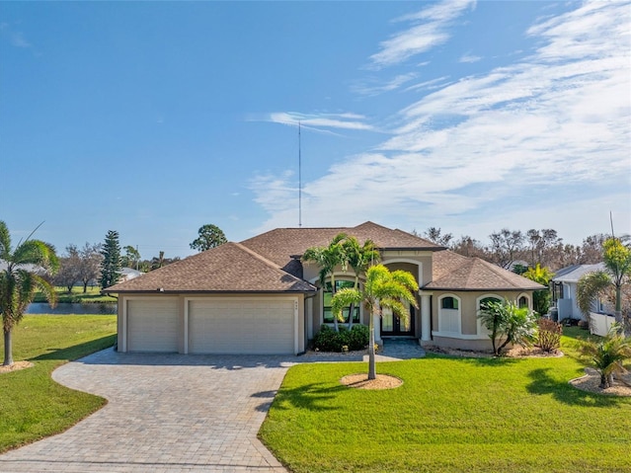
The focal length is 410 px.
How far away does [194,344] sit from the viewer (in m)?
16.7

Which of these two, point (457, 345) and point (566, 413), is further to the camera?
point (457, 345)

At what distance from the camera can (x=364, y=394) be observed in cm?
1076

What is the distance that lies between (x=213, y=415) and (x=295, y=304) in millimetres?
7108

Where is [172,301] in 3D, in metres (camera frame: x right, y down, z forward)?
(-5.92, 2.71, 16.99)

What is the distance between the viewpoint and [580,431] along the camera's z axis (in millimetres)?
8418

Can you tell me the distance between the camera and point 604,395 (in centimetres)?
1051

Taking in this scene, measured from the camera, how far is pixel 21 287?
576 inches

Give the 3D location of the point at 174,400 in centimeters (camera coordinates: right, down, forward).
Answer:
(-371, 431, 1079)

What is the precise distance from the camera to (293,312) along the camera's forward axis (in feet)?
54.2

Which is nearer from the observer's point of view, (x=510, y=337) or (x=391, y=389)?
(x=391, y=389)

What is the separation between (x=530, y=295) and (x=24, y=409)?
59.5 feet

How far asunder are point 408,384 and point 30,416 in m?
9.48

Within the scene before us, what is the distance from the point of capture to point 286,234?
78.0ft

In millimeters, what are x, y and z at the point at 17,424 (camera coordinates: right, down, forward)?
(-6655, 4192, 9161)

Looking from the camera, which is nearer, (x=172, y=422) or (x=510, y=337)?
(x=172, y=422)

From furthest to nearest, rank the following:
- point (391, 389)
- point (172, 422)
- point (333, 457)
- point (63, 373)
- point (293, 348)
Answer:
point (293, 348), point (63, 373), point (391, 389), point (172, 422), point (333, 457)

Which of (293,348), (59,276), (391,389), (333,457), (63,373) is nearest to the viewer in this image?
(333,457)

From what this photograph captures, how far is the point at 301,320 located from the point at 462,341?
6.64 metres

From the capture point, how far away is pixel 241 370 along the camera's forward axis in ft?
45.6

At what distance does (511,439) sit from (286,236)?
1678 centimetres

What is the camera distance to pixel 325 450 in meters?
7.71

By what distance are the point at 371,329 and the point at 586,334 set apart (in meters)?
15.9
